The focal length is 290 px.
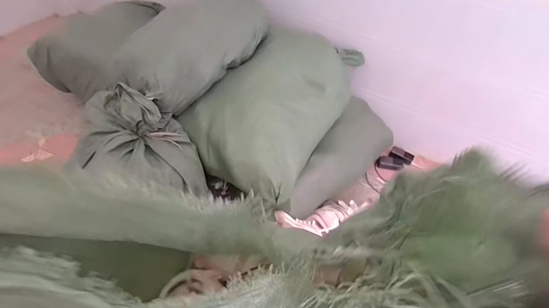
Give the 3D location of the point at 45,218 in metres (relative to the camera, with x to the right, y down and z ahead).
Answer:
(-0.222, 0.063, 0.284)

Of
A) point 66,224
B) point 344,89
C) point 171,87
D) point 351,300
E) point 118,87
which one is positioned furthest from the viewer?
point 344,89

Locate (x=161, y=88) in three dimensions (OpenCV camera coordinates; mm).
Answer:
(-407, -237, 1057)

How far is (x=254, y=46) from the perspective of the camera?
1.363 meters

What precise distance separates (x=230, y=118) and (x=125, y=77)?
436mm

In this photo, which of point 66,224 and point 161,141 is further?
point 161,141

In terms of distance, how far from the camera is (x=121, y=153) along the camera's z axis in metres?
0.986

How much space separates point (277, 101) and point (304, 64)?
0.685 ft

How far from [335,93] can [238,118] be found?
18.68 inches

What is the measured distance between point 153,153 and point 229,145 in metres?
0.277

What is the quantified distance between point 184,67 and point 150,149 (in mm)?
354

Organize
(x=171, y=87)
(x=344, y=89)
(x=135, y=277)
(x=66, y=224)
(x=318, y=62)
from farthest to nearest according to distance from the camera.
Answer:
(x=344, y=89)
(x=318, y=62)
(x=171, y=87)
(x=135, y=277)
(x=66, y=224)

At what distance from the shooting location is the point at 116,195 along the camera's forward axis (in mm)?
269

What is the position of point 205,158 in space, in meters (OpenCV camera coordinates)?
(-0.277, 0.016, 1.179)

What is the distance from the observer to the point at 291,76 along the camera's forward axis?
1.215 meters

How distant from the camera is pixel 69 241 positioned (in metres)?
0.365

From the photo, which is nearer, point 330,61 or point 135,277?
point 135,277

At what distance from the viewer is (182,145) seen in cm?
117.5

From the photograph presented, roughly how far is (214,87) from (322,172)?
60.6 cm

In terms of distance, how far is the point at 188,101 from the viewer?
3.933ft

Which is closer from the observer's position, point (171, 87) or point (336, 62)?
point (171, 87)

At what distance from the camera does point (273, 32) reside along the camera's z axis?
1467 millimetres

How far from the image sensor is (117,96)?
3.407 feet
